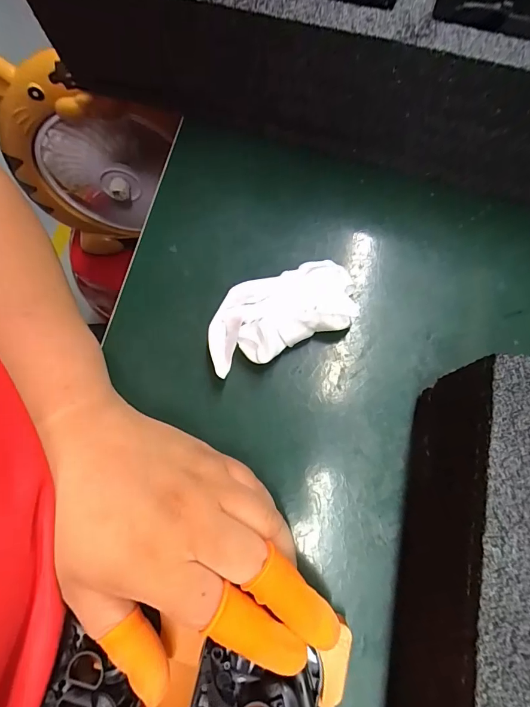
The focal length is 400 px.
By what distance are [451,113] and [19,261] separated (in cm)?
25.8

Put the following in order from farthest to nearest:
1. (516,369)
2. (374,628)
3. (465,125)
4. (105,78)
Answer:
(105,78), (465,125), (374,628), (516,369)

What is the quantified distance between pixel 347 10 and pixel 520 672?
0.946 feet

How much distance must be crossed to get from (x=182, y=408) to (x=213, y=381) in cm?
2.4

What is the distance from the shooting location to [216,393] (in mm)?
239

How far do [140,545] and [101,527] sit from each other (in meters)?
0.018

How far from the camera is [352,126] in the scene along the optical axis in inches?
9.79

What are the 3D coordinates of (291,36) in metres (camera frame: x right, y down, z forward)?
(0.014, -0.168, 0.211)

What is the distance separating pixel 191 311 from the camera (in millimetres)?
257

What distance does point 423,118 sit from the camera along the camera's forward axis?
0.749 ft

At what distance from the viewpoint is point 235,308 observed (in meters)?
0.225

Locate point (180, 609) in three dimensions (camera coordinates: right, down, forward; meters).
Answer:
(-0.034, 0.102, 0.159)

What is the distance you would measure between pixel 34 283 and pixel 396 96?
0.228 metres

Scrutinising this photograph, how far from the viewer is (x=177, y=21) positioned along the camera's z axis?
22.0 centimetres

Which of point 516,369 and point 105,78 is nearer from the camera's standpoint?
point 516,369

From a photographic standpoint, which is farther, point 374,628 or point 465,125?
point 465,125

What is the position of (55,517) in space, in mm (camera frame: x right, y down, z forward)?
(-88, 69, 168)

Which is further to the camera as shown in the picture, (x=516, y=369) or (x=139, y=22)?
(x=139, y=22)

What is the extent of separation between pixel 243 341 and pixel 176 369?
5.0 centimetres

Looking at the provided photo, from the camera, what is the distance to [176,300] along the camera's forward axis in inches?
10.26

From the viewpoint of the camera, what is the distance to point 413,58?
199 millimetres

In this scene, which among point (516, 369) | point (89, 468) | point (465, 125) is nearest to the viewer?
point (516, 369)

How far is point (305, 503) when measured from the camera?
22.0 cm
